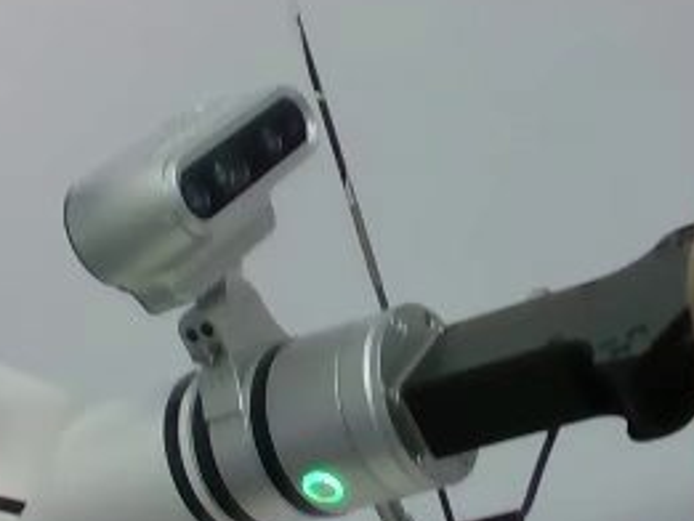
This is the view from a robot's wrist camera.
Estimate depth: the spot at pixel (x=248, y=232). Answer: Around 21.1 inches.
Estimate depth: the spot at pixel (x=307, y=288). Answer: Around 32.0 inches.
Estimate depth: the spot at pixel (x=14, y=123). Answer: Around 31.5 inches.
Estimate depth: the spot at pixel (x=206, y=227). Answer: Around 20.1 inches.
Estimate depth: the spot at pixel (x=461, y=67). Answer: Around 31.8 inches.
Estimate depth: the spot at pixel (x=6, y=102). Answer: Around 31.5 inches.
